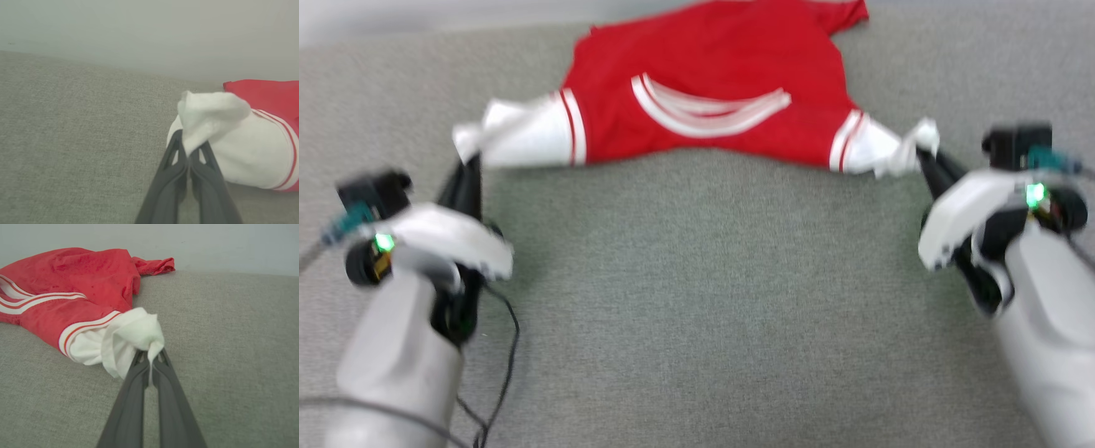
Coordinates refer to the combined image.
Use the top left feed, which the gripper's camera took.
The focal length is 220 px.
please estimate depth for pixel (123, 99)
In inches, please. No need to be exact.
10
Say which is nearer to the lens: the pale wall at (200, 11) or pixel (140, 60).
pale wall at (200, 11)
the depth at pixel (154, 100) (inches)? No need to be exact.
10
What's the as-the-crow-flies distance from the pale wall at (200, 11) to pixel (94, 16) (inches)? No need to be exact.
8
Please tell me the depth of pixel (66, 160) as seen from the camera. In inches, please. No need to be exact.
7
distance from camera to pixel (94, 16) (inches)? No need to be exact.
17
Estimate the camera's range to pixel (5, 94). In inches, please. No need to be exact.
9
